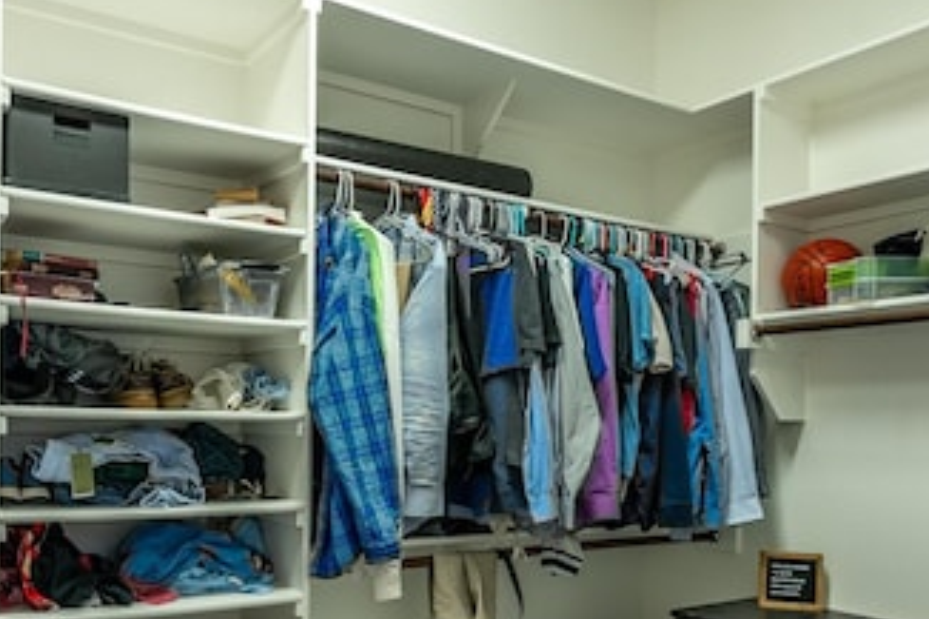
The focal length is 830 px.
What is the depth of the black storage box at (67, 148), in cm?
173.5
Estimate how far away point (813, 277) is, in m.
2.428
